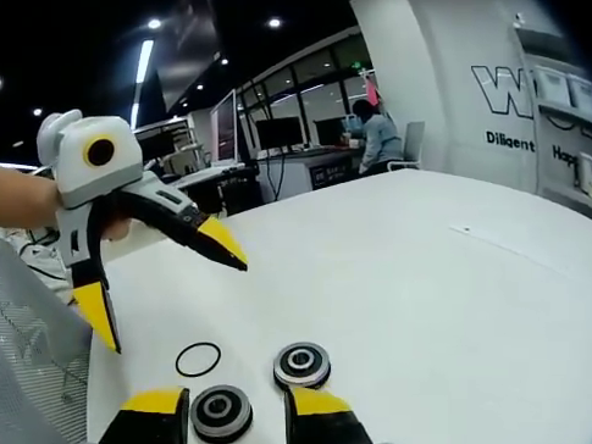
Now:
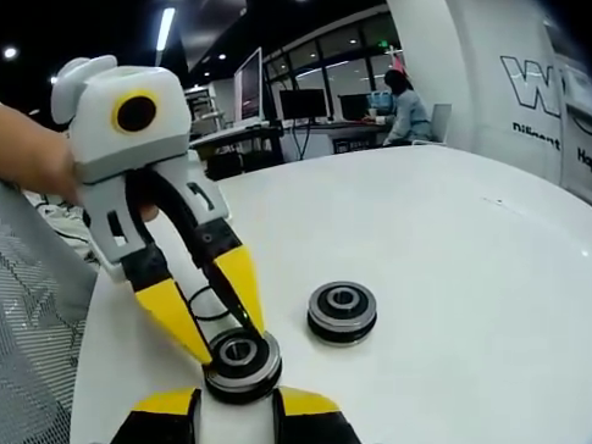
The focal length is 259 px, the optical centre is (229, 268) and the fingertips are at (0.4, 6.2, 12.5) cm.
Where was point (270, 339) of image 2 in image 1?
[243, 395]
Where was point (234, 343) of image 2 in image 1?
[214, 399]
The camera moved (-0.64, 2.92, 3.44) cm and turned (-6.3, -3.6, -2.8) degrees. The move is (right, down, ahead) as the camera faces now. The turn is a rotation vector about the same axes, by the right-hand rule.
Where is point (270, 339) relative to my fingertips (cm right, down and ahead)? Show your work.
Match in image 1: (243, 395)
Lens distortion: too large to triangulate
Depth: about 13.1 cm
Right of the camera: about 2.1 cm
Down from the camera: about 3.8 cm
From the fingertips = (right, down, depth) - fingertips = (2.1, 3.8, 13.1) - (0.4, 6.2, 12.5) = (1.7, -2.4, 0.6) cm
Between the fingers? no
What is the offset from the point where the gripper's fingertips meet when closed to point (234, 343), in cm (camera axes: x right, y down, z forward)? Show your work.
Match in image 1: (214, 399)
Lens distortion: too large to triangulate
Depth: about 13.1 cm
Right of the camera = (x - centre x) * depth / focal length = (234 - 229) * 13.1 / 259 = 0.3 cm
Down from the camera = (y - centre y) * depth / focal length = (343 - 268) * 13.1 / 259 = 3.8 cm
From the fingertips = (right, down, depth) - fingertips = (0.3, 3.8, 13.1) - (0.4, 6.2, 12.5) = (-0.1, -2.4, 0.6) cm
Between the fingers? no
